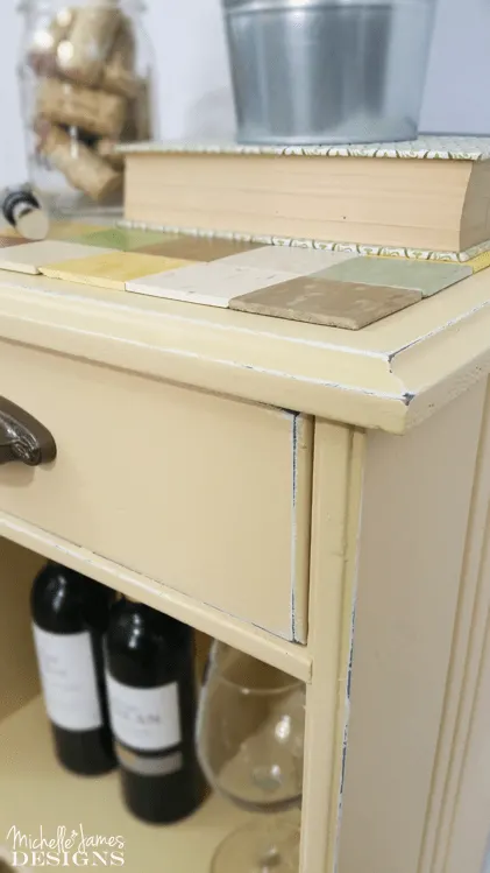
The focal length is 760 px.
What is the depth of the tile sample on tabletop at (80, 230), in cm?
52.9
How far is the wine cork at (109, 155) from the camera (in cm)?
58.2
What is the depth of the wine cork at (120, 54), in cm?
58.6
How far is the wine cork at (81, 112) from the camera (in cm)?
56.9
